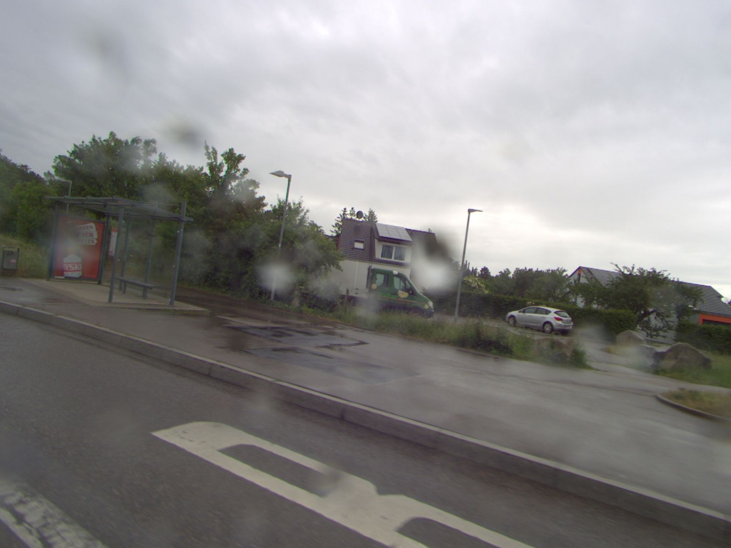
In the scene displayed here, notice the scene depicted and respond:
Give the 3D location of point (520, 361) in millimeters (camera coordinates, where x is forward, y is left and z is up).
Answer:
(10598, -3709, -2022)

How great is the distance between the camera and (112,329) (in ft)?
24.5

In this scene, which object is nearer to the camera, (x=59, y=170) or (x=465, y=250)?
(x=465, y=250)

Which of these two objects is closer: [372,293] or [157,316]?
[157,316]

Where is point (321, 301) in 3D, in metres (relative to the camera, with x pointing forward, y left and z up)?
(15.48, 1.50, -0.91)

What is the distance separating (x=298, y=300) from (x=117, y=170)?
71.3ft

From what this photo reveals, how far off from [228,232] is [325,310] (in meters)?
5.84

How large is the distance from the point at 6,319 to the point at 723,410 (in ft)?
37.5

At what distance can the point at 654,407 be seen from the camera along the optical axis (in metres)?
6.18

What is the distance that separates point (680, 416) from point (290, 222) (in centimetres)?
1474

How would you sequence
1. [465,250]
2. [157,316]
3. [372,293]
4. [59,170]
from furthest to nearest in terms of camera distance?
[59,170], [372,293], [465,250], [157,316]

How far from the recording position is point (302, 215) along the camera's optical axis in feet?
61.0

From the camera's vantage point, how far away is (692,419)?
5749mm

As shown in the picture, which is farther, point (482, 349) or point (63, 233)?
point (63, 233)

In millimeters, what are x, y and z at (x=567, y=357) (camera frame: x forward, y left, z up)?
(10529, -4846, -1926)

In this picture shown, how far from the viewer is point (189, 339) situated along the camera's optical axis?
7.44m

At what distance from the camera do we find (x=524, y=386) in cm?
676

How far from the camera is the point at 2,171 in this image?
41349mm

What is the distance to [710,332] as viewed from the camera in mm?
26224

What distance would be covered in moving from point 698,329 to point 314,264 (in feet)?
75.8

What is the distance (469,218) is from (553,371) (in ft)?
35.0

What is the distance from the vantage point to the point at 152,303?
12.0 metres

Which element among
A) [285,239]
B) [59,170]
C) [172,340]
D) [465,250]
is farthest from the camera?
[59,170]
